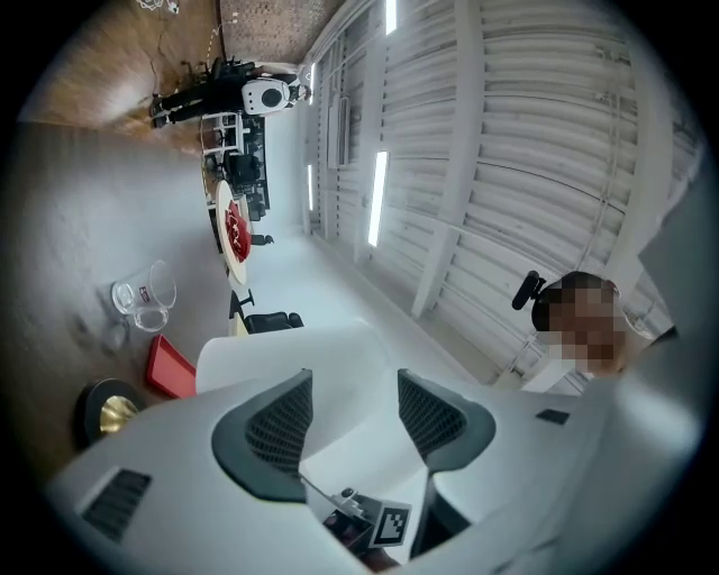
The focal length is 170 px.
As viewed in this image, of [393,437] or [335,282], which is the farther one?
[335,282]

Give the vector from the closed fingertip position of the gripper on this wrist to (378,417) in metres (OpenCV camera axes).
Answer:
(0.213, 1.258, 1.313)

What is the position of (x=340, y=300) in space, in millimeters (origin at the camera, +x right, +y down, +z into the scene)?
(-256, 272, 2942)

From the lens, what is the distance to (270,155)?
4099 mm

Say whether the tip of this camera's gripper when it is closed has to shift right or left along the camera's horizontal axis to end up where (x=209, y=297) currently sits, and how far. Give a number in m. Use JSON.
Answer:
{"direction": "left", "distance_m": 0.706}

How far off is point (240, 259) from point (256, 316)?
37.82 inches

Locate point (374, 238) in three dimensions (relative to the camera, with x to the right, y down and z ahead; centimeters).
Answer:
(27.3, -66.6, 238.6)

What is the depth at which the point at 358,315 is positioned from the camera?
2.655 metres

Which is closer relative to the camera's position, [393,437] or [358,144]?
[393,437]

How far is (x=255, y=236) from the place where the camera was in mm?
3410

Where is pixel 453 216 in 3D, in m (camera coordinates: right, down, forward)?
(1.078, -0.760, 1.652)

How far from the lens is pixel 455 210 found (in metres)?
1.623

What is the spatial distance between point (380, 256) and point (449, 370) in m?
2.416

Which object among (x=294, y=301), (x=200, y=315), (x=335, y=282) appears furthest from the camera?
(x=335, y=282)

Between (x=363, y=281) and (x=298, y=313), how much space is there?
1.452 metres

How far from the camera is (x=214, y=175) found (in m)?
3.057

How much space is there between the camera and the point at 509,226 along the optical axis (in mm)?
1338

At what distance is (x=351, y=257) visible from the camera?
4.057 m

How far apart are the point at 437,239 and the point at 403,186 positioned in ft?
3.913

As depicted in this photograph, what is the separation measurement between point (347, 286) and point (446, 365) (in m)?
2.157

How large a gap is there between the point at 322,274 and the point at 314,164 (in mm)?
3518

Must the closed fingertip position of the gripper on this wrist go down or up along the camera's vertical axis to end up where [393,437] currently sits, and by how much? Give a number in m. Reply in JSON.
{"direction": "down", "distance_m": 1.379}

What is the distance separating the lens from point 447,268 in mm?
2143

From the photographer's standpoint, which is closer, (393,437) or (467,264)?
(393,437)

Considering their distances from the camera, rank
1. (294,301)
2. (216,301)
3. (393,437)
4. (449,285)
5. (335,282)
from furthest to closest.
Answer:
1. (335,282)
2. (294,301)
3. (449,285)
4. (393,437)
5. (216,301)

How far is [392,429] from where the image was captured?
131.9cm

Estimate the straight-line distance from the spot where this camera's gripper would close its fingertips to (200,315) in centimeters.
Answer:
75.8
